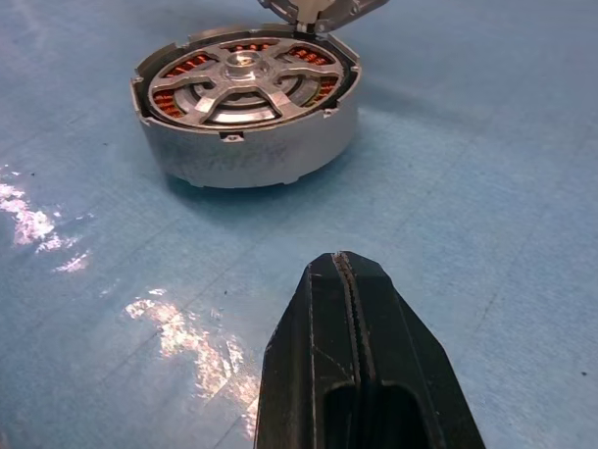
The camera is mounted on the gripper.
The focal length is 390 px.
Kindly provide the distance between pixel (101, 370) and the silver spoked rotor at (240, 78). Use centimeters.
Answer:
approx. 11.8 cm
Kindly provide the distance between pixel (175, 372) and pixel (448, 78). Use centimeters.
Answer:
approx. 19.7 cm
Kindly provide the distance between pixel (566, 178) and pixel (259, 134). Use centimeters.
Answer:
approx. 12.3 cm
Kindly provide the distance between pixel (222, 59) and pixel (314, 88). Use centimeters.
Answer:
approx. 4.8 cm
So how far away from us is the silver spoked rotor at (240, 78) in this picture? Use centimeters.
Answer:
approx. 15.8 cm
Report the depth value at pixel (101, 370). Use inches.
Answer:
approx. 4.5 in
